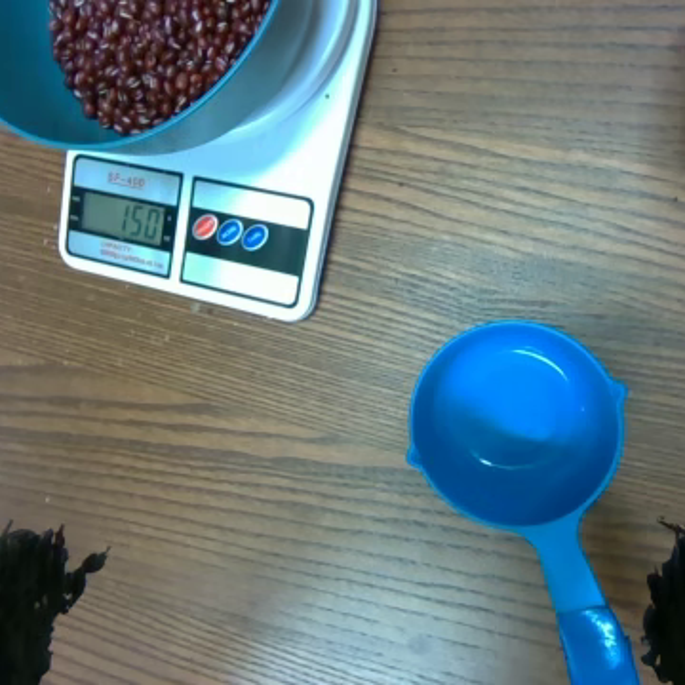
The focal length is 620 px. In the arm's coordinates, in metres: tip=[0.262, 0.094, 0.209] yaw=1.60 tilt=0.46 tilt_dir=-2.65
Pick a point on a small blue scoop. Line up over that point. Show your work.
Small blue scoop: pixel (518, 400)
Going straight down, the gripper lands at: (458, 407)
Offset right in the image: about 0.027 m
Offset up in the image: about 0.003 m
Image right, in the arm's axes = (cos(yaw), sin(yaw)) = (cos(1.60), sin(1.60)) = (-0.029, 1.000)
Image up, in the arm's axes = (-sin(yaw), cos(yaw)) = (-1.000, -0.029)
Move = offset right * image right + offset up * image up = 0.027 * (-0.029, 1.000) + 0.003 * (-1.000, -0.029) = (-0.004, 0.027) m
Goal = tip + move = (0.262, 0.094) + (-0.004, 0.027) = (0.258, 0.121) m
Distance to move = sqrt((-0.004)^2 + 0.027^2) = 0.027 m
Lined up to begin with (within 0.02 m)? 0.027 >= 0.02, so no
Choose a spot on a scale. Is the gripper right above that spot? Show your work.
Scale: pixel (196, 221)
Going straight down, the gripper lands at: (458, 407)
Offset right in the image: about -0.137 m
Offset up in the image: about 0.091 m
Image right, in the arm's axes = (cos(yaw), sin(yaw)) = (cos(1.60), sin(1.60)) = (-0.029, 1.000)
Image up, in the arm's axes = (-sin(yaw), cos(yaw)) = (-1.000, -0.029)
Move = offset right * image right + offset up * image up = -0.137 * (-0.029, 1.000) + 0.091 * (-1.000, -0.029) = (-0.087, -0.140) m
Goal = tip + move = (0.262, 0.094) + (-0.087, -0.140) = (0.175, -0.046) m
Distance to move = sqrt((-0.087)^2 + (-0.140)^2) = 0.165 m
Lined up (within 0.02 m)? 0.165 >= 0.02, so no
